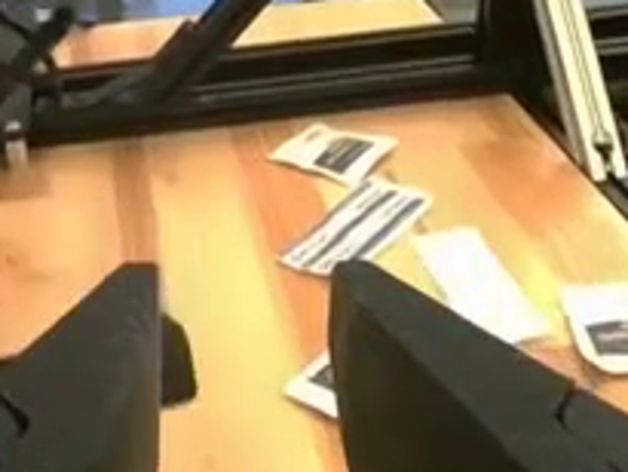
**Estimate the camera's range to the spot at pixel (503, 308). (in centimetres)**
About 48.1 centimetres

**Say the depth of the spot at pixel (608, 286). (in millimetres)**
About 492 millimetres

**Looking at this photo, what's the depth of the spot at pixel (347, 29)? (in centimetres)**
About 74.7 centimetres

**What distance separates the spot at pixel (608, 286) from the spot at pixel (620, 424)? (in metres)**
About 0.433 metres

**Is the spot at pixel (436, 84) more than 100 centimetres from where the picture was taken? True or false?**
False

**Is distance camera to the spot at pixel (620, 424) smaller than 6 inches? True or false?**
True

